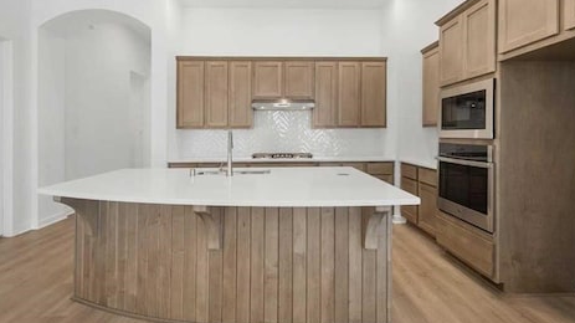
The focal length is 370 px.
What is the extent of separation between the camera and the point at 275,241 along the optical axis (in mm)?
2221

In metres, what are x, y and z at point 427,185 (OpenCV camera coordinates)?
(1.55, 0.26, 4.11)

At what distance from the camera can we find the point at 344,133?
18.5 feet

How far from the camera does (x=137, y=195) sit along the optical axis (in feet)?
6.38

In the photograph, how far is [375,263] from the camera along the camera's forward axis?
2.22 m

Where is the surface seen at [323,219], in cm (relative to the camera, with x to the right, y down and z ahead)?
(21, 34, 220)

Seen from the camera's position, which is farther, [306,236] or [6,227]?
[6,227]

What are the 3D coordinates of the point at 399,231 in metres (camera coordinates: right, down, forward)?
(1.35, 0.84, 4.51)

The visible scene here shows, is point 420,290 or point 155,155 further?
point 155,155

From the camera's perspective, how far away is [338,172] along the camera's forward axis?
3027 millimetres

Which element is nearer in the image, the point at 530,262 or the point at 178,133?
the point at 530,262

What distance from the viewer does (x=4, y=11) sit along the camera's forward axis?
4.11 meters

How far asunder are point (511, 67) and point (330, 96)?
287 centimetres

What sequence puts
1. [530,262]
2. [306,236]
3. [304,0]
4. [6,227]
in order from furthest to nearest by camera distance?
[304,0], [6,227], [530,262], [306,236]

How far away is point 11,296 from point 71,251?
3.36 ft

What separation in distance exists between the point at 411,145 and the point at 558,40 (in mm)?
2849

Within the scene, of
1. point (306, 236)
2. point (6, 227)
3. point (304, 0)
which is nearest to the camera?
point (306, 236)

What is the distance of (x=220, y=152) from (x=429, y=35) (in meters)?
3.35

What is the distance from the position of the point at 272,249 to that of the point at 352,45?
4.22m

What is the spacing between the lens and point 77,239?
2.54 m

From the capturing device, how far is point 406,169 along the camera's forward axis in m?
4.70

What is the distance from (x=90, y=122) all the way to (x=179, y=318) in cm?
437

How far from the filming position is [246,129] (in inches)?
220
